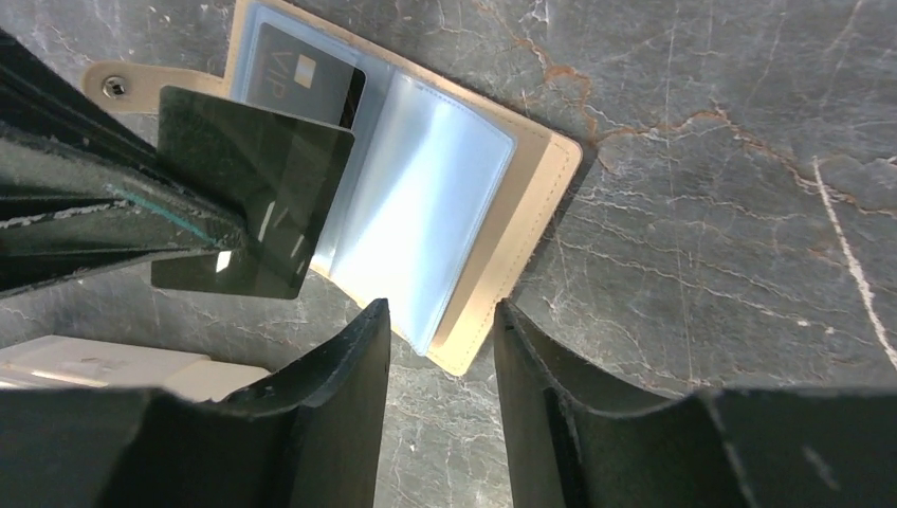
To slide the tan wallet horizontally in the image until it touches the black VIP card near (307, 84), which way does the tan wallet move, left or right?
left
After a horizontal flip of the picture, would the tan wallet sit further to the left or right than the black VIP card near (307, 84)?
left
